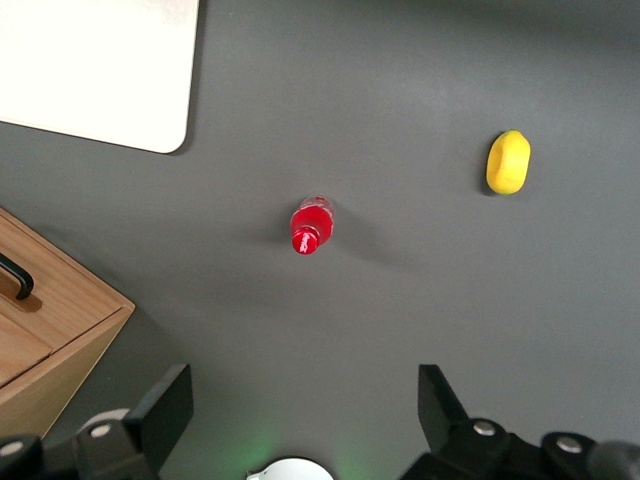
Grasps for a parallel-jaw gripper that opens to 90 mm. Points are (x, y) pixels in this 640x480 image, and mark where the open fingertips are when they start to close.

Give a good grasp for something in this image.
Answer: [[281, 230], [333, 229]]

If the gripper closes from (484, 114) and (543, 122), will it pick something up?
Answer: No

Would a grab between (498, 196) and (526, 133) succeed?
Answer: Yes

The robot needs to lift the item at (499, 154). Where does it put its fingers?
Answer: [[481, 156], [528, 173]]

